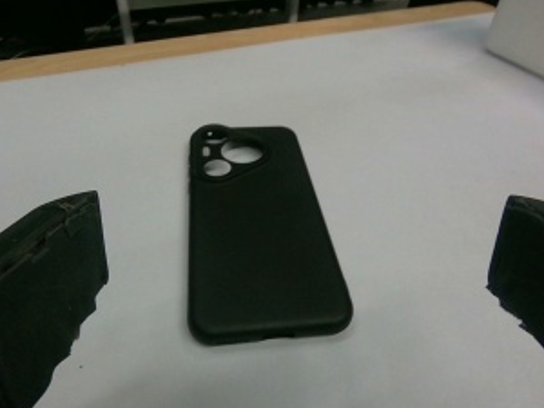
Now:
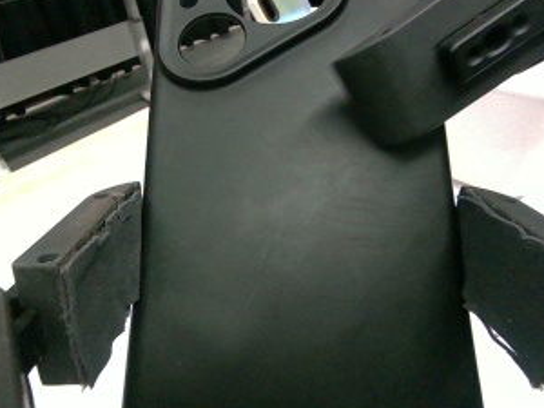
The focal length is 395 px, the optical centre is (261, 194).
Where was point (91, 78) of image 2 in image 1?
[231, 8]
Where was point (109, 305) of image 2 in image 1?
on the gripper
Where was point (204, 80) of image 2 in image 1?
moved
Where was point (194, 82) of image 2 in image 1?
moved
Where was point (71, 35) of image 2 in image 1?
out of view
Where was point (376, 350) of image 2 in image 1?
out of view
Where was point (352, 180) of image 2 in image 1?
out of view
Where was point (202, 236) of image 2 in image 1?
out of view
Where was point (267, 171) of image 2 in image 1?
out of view
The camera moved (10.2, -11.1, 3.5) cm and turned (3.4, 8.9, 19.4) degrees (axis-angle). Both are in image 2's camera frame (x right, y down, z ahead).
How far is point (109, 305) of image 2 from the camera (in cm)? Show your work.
Same point in image 1: it moves with the camera, so can't triangulate
Depth ≈ 7.5 cm
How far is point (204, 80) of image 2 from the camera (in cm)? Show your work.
Same point in image 1: it moved, so can't triangulate
Depth ≈ 9.5 cm
